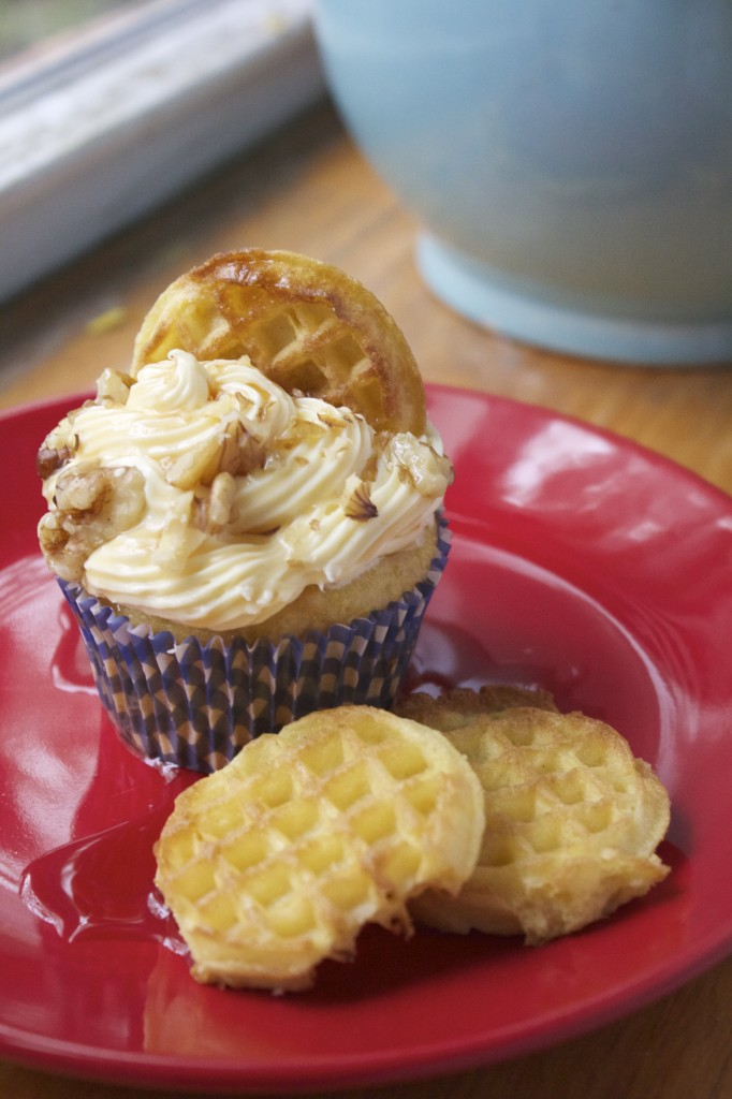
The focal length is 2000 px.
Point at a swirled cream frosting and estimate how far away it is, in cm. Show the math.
Position in the image: (227, 493)
Edge pixels: (45, 493), (444, 493)
Size in pixels = 444 − 45 = 399 px
Physical size ≈ 7.0 cm
Depth = focal length × physical size ÷ size in pixels = 2000 × 7.0 ÷ 399 = 35.1 cm
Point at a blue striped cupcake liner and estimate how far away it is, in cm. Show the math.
Position in the image: (243, 674)
Edge pixels: (101, 697), (414, 644)
Size in pixels = √((414 − 101)² + (697 − 644)²) = 317 px
Physical size ≈ 5.9 cm
Depth = focal length × physical size ÷ size in pixels = 2000 × 5.9 ÷ 317 = 37.2 cm
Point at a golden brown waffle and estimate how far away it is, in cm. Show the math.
Position in the image: (315, 843)
Edge pixels: (178, 924), (464, 760)
Size in pixels = √((464 − 178)² + (924 − 760)²) = 330 px
Physical size ≈ 5.4 cm
Depth = focal length × physical size ÷ size in pixels = 2000 × 5.4 ÷ 330 = 32.7 cm
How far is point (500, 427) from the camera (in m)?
0.449
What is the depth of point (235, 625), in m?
0.349
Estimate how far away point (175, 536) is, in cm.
34.5
